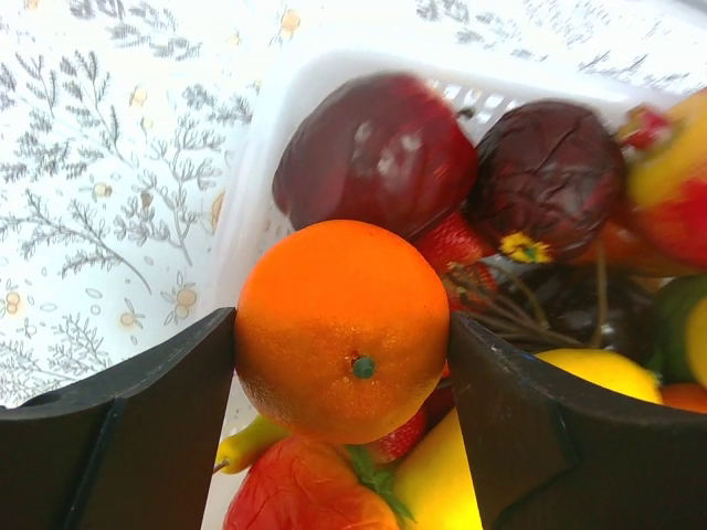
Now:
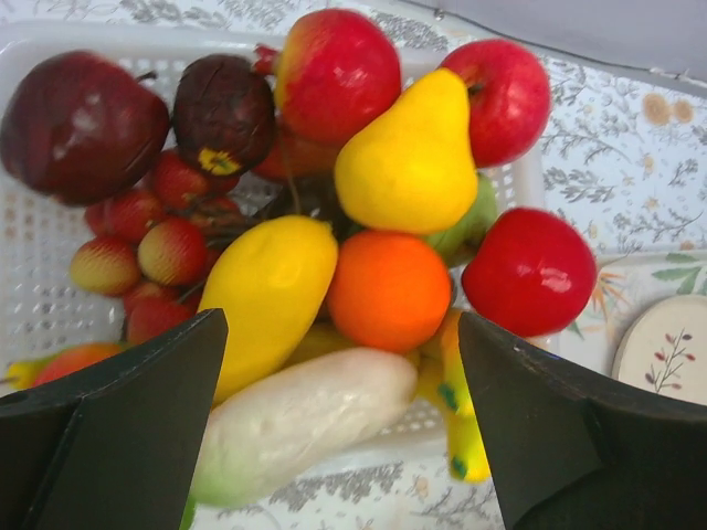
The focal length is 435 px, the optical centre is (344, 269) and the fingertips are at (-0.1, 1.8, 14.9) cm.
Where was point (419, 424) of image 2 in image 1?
out of view
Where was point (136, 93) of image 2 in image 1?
[459, 144]
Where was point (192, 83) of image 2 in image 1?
[530, 143]
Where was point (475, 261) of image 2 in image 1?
out of view
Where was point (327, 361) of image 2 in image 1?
out of view
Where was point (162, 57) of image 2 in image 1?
[478, 88]
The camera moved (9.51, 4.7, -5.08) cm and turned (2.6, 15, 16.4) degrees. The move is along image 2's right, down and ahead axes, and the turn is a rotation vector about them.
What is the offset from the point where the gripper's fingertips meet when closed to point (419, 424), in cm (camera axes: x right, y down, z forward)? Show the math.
In image 1: out of view, so can't triangulate
Depth by eye ≈ 27.6 cm
Right of the camera = (x - centre x) · depth / focal length = (419 - 344) · 27.6 / 435 = 4.8 cm
Down from the camera = (y - centre y) · depth / focal length = (424 - 269) · 27.6 / 435 = 9.8 cm
From the fingertips = (right, down, depth) - fingertips = (4.8, 9.8, 27.6) - (-0.1, 1.8, 14.9) = (4.9, 8.0, 12.7) cm
Between the fingers? no
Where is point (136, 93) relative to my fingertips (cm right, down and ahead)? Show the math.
In image 1: (459, 144)
Lens distortion: small
With the camera's turn undone = (459, 144) rotated by (-2.6, -15, -16.4) degrees = (308, 157)
Disparity in x = 308 - 136 = 172 px
Pixels from centre = 308 - 344 = -36 px
Depth = (focal length · move right - pixels from centre · move ahead) / disparity = (435 · 9.51 - (-36) · (-5.08)) / 172 = (4136.85 - 182.88) / 172 = 3953.97 / 172 = 23.0 cm
Right of the camera ≈ -11.2 cm
Down from the camera ≈ -9.4 cm
From the fingertips = (right, down, depth) - fingertips = (-11.2, -9.4, 23.0) - (-0.1, 1.8, 14.9) = (-11.1, -11.2, 8.1) cm
Between the fingers? no
